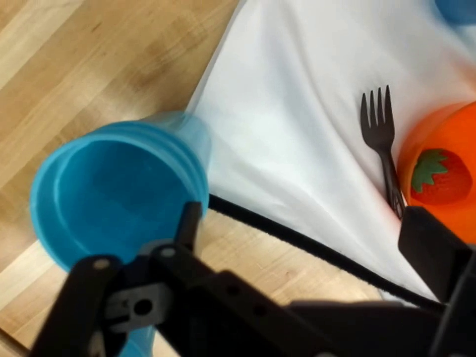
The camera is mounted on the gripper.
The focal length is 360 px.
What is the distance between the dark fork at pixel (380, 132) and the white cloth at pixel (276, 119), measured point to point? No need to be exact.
Straight line: 8 cm.
